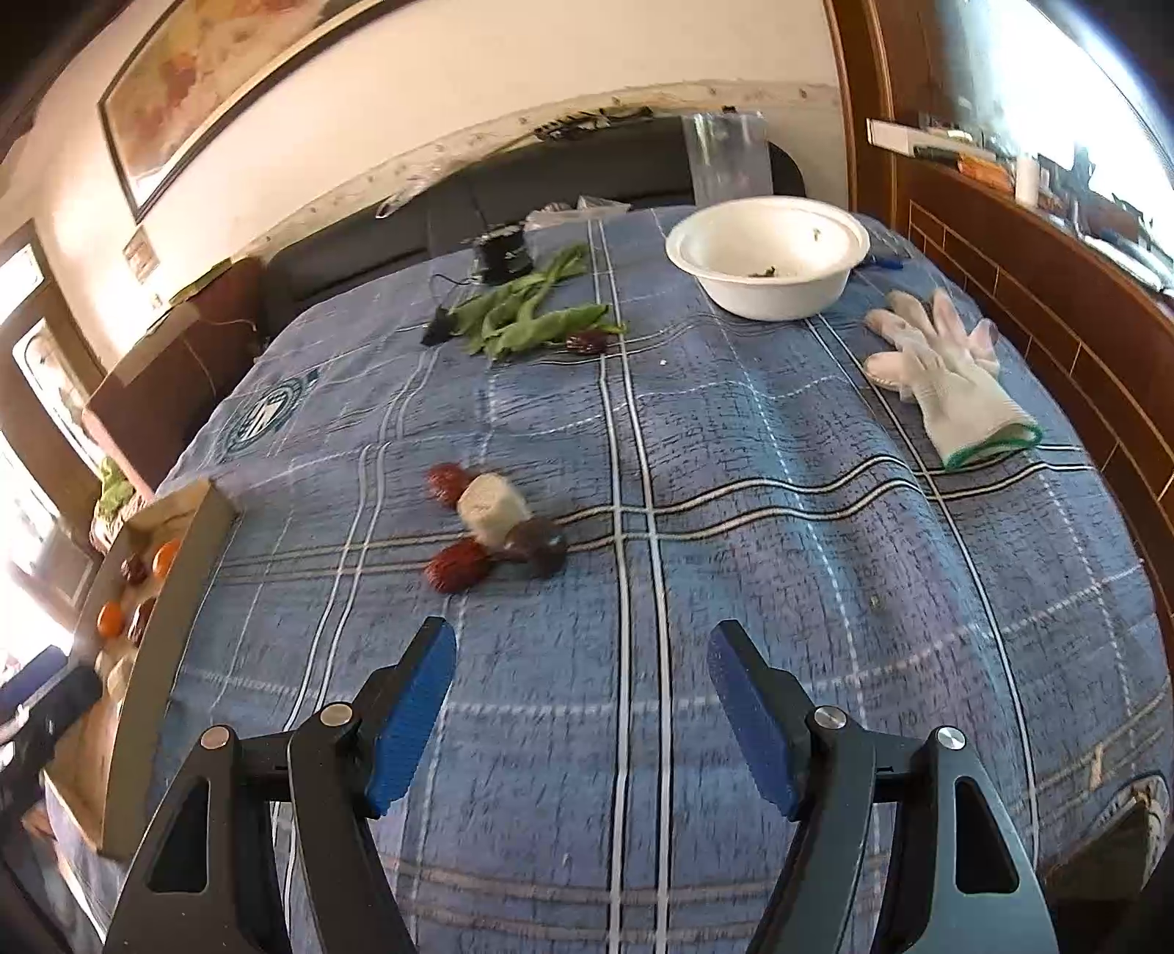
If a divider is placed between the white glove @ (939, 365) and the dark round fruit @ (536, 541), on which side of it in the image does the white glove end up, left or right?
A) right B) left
A)
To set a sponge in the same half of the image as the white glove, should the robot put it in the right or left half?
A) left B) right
B)
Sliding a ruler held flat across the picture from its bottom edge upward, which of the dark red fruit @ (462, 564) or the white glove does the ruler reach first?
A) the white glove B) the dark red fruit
B)
